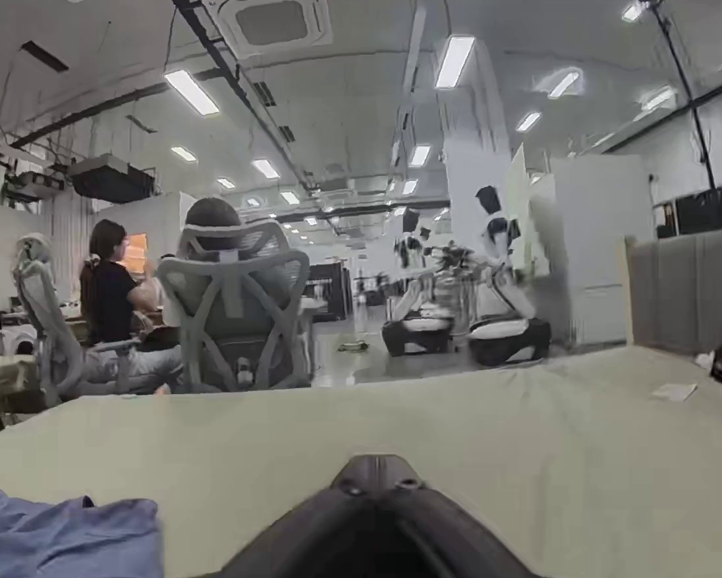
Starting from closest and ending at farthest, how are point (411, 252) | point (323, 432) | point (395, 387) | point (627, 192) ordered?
point (323, 432), point (395, 387), point (627, 192), point (411, 252)

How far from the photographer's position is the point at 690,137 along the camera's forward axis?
4600 mm

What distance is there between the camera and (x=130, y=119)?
5.94m

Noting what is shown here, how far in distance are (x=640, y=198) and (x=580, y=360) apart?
2.74 meters

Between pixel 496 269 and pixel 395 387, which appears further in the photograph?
pixel 496 269

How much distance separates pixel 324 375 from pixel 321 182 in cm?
574.8

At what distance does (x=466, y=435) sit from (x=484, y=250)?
8.766 feet

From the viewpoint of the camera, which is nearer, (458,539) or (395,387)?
(458,539)

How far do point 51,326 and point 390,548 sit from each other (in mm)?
1830

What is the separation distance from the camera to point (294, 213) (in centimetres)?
762.3

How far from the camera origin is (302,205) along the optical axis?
26.141 feet

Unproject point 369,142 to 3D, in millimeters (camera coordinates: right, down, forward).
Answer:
(164, -3217, 7861)

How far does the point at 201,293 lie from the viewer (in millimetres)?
1160

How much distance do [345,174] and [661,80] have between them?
7109 mm

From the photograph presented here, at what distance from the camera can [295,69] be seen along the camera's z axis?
18.909 ft

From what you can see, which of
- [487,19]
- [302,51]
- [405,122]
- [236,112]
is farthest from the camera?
[405,122]

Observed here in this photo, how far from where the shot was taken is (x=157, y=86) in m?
4.25

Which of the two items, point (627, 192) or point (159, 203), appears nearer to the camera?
point (627, 192)

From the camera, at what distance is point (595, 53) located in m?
5.14

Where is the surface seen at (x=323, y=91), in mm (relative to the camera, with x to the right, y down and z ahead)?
(-724, -3657, 6356)

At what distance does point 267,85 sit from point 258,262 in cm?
625.9

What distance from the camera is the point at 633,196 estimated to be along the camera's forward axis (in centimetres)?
274.1

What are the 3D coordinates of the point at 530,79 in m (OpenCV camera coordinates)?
(3.154, -3.992, 5.920)
